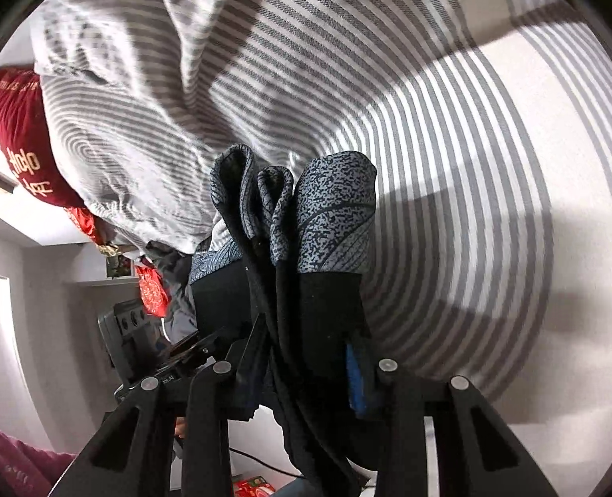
How much distance separates the camera from the pants at column 320, row 289 (centimeters)?
around 10.2 centimetres

Relative to the camera, is the spot at column 222, row 369 nearer than the spot at column 175, row 378?
yes

The pants at column 320, row 289 and the spot at column 343, row 346: distance (centimeters)?
around 2.7 centimetres

